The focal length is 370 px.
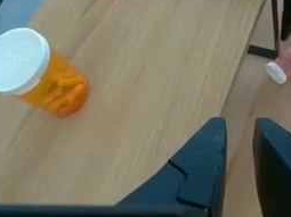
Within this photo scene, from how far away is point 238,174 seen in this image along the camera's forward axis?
39.0 cm

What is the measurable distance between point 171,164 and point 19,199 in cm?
25.1

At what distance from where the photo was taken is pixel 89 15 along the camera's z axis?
334 millimetres

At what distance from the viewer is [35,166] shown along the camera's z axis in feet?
1.005

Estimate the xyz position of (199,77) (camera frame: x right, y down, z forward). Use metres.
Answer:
(0.042, -0.024, 0.284)

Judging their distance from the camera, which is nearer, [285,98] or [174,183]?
[174,183]

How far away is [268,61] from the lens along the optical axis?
0.418 meters

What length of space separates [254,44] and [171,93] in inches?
7.59

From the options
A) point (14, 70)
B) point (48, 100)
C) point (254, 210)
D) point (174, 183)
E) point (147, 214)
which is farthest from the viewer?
point (254, 210)

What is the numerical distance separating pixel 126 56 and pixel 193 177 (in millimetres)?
249

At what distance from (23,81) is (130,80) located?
87mm

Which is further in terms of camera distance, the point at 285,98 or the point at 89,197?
the point at 285,98

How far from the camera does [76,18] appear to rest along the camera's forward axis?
337 millimetres

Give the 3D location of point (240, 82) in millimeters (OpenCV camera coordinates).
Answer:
(111, -31, 423)

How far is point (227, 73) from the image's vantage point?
27.6 centimetres

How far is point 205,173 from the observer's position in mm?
71

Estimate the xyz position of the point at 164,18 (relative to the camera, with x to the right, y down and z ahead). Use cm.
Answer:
(1.7, -7.6, 30.7)

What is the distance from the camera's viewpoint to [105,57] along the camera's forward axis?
0.318m

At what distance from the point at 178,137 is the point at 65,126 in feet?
0.309

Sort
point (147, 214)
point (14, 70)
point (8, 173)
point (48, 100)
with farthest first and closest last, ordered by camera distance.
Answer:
point (8, 173), point (48, 100), point (14, 70), point (147, 214)

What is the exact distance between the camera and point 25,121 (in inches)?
12.72

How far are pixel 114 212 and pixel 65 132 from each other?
0.278 m

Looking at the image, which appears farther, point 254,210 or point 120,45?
point 254,210
